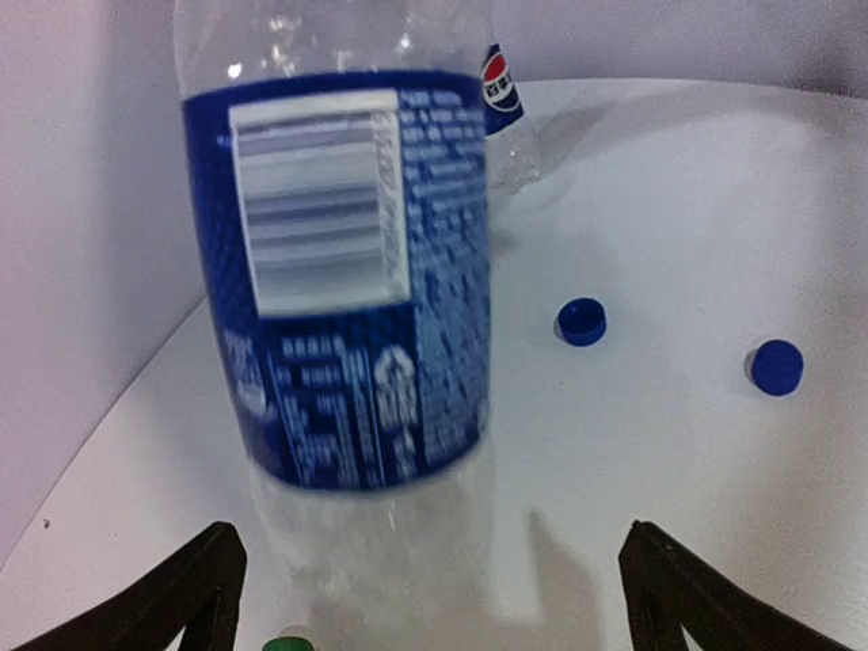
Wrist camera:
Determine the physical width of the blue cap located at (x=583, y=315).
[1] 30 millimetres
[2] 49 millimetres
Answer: 1
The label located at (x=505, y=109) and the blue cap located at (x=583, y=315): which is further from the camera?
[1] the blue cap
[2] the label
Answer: 2
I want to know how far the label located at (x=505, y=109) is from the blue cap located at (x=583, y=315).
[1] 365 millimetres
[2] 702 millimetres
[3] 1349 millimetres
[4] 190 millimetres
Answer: 4
